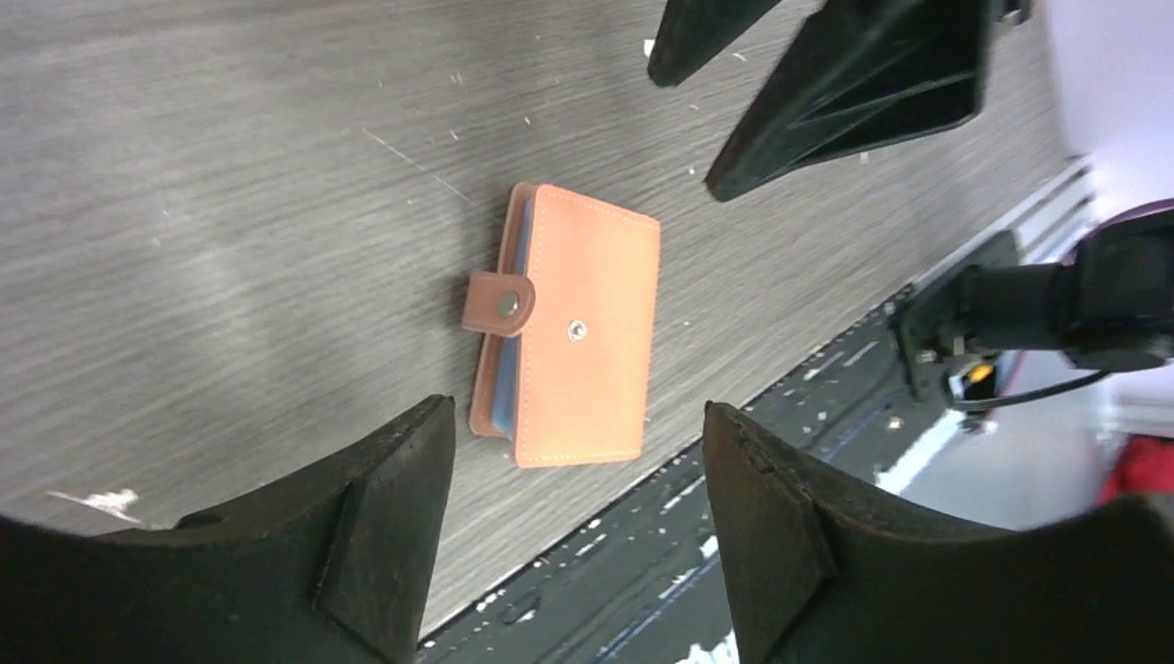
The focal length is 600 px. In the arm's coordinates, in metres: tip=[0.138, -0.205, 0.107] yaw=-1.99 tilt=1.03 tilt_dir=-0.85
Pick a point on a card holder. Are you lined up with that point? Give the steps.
Card holder: pixel (560, 310)
Going straight down, the gripper lands at: (434, 386)
Gap right in the image ≈ 0.034 m
Gap up in the image ≈ 0.029 m
Image right, in the arm's axes = (cos(yaw), sin(yaw)) = (cos(-1.99), sin(-1.99)) = (-0.407, -0.913)
Image up, in the arm's axes = (-sin(yaw), cos(yaw)) = (0.913, -0.407)
Move = gap right × image right + gap up × image up = 0.034 × (-0.407, -0.913) + 0.029 × (0.913, -0.407) = (0.013, -0.043) m
Target = tip + move = (0.138, -0.205) + (0.013, -0.043) = (0.151, -0.248) m
Distance to move = √(0.013² + (-0.043)²) = 0.045 m
Lined up (within 0.02 m)? 0.045 ≥ 0.02, so no
